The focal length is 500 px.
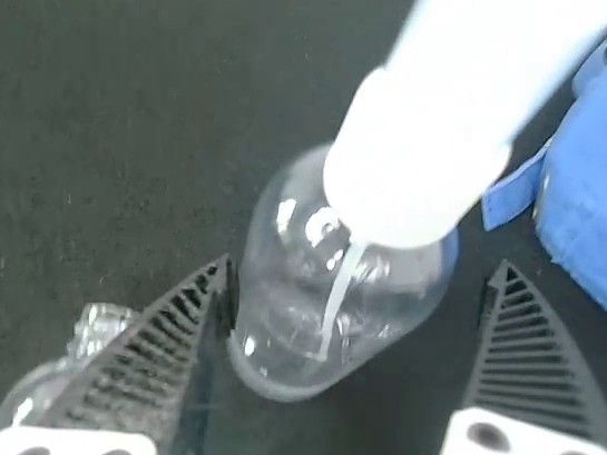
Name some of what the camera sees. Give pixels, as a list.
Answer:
- upright topped bottle (295,324)

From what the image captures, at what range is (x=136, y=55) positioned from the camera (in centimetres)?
23.5

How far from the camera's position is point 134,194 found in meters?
0.200

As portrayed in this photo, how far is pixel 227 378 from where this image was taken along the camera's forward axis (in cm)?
17.9

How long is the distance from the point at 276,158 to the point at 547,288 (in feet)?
0.419

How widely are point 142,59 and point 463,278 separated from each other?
17.6cm

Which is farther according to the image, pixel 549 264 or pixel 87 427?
pixel 549 264

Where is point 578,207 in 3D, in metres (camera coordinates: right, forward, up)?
(0.104, 0.191, 0.008)

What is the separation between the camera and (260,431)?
0.571ft

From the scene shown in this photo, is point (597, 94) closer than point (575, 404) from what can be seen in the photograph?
No

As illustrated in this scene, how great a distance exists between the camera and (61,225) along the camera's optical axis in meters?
0.191

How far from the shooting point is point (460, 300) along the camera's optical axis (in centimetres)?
20.6

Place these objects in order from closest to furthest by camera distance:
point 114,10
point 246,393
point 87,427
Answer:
1. point 87,427
2. point 246,393
3. point 114,10

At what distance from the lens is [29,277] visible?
0.180 metres

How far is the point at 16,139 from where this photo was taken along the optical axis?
0.678 feet

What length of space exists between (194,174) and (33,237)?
0.064m

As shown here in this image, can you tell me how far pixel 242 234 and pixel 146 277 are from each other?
0.130 feet

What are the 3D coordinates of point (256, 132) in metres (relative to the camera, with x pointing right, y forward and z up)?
(-0.021, 0.220, 0.042)
